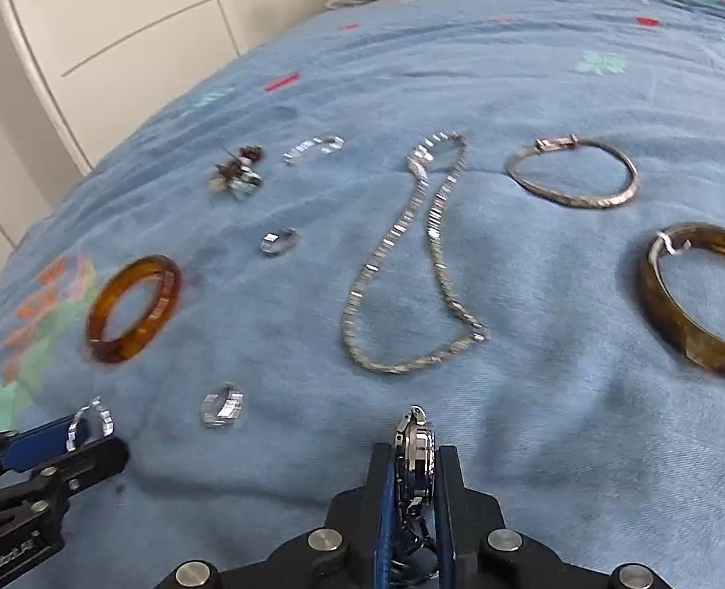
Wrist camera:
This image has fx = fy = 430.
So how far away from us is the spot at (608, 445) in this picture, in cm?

10.1 cm

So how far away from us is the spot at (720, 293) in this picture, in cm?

12.1 cm

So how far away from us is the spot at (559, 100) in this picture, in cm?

26.2 cm

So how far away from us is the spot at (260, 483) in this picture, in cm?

13.1 cm

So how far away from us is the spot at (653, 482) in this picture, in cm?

8.8 cm

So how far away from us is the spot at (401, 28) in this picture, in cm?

56.5 cm

